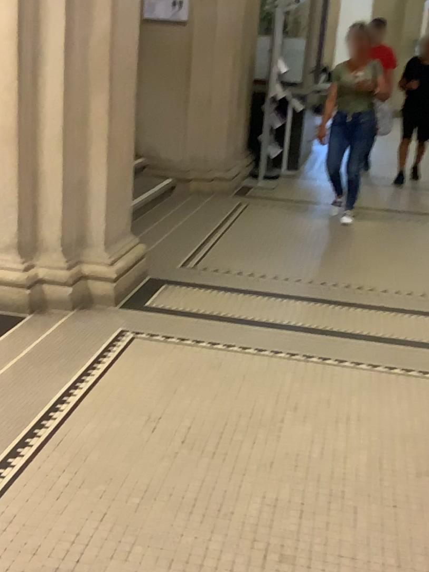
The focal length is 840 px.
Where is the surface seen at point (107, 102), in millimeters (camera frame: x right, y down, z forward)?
(-580, -996, 4582)

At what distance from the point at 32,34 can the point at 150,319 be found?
1.58 m

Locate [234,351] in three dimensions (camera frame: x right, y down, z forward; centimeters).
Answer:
(10, 33, 417)

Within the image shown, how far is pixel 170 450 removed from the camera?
3.10 metres

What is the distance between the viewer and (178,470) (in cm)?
296

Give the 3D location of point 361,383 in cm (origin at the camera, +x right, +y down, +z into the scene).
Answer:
(68, 45, 389)

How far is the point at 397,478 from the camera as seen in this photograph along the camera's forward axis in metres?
3.03

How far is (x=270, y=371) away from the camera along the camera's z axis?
13.0ft

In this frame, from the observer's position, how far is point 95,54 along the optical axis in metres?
4.49

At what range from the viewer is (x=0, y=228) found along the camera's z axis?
14.7 feet

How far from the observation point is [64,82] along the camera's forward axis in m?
4.38

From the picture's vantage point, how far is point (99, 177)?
4629mm

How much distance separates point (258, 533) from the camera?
103 inches
